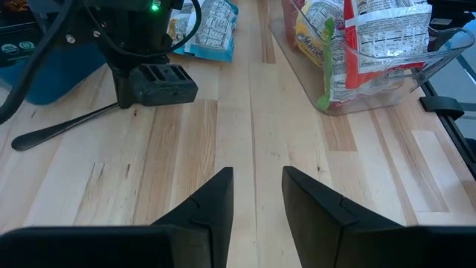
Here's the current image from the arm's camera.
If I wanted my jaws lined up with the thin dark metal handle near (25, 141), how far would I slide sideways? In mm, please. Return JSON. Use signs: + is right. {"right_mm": -251}
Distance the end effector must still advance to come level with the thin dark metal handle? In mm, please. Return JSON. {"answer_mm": 152}
